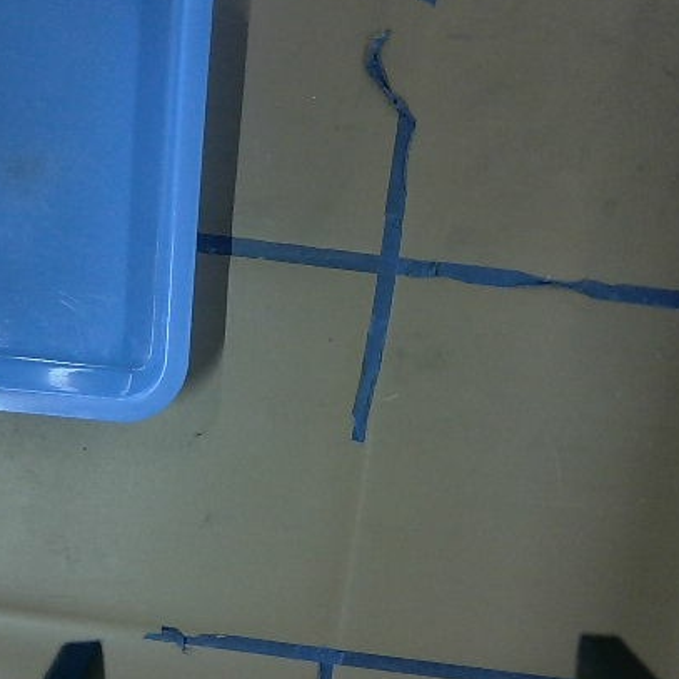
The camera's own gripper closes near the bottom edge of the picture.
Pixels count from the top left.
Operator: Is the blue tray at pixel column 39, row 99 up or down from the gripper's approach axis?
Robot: up
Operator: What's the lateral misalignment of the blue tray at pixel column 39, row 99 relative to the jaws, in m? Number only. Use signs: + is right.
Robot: -0.141
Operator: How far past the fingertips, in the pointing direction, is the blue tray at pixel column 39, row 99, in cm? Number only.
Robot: 27.5
